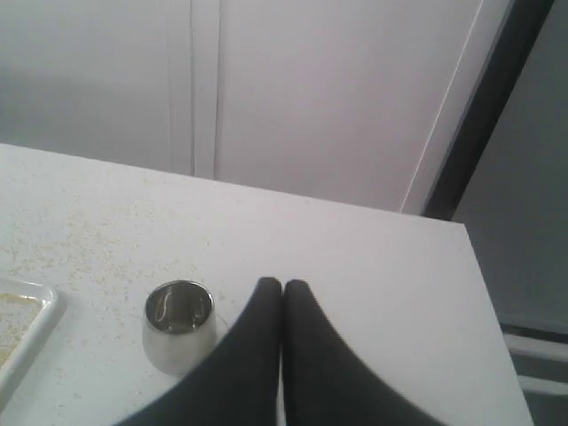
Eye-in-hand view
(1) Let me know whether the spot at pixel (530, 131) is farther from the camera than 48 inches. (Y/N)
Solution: N
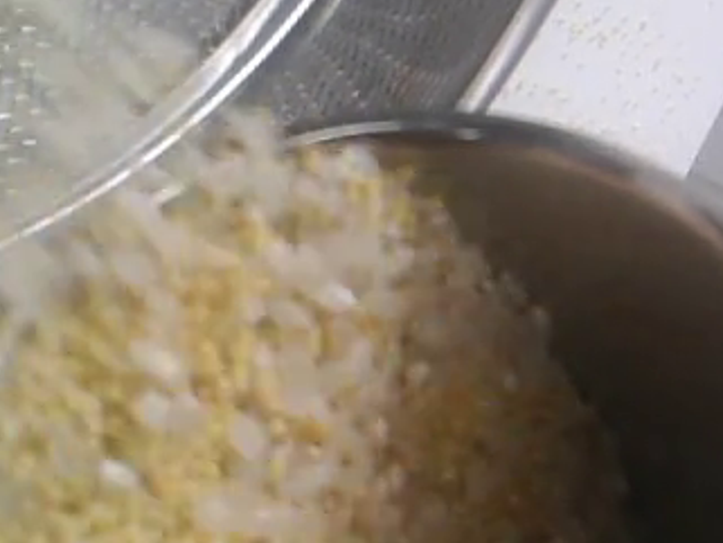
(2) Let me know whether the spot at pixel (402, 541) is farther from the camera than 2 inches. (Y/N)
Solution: Y
